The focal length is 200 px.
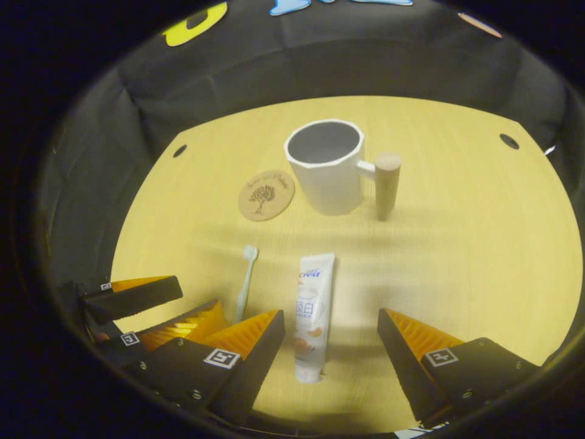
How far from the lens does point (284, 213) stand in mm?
248

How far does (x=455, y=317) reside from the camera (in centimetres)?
12.1

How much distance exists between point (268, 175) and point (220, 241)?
130 mm

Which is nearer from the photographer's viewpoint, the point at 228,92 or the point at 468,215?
the point at 468,215

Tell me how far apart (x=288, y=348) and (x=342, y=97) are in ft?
1.83

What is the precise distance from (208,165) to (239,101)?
353 millimetres

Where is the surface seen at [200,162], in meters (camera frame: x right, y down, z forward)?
(-0.220, -0.148, 0.403)

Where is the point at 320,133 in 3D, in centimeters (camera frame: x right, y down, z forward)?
(2.6, -10.7, 19.2)

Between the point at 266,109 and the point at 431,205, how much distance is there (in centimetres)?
47.6

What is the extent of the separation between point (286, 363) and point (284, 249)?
0.15 meters

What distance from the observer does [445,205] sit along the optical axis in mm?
182

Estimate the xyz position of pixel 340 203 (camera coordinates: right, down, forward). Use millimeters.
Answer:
(50, -19, 200)

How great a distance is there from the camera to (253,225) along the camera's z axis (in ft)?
0.84

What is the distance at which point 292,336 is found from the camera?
0.17 meters

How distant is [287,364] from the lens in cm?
15.7

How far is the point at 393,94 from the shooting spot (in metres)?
0.36

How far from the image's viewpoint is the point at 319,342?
14.7cm

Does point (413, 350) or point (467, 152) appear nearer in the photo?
point (413, 350)

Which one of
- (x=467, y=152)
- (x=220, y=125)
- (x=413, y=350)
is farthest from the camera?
(x=220, y=125)

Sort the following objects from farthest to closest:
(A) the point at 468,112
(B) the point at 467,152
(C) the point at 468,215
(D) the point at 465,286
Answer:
(A) the point at 468,112 → (B) the point at 467,152 → (C) the point at 468,215 → (D) the point at 465,286

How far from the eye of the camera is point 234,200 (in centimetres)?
29.2

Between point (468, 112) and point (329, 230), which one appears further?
point (468, 112)

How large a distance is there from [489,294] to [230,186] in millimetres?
406
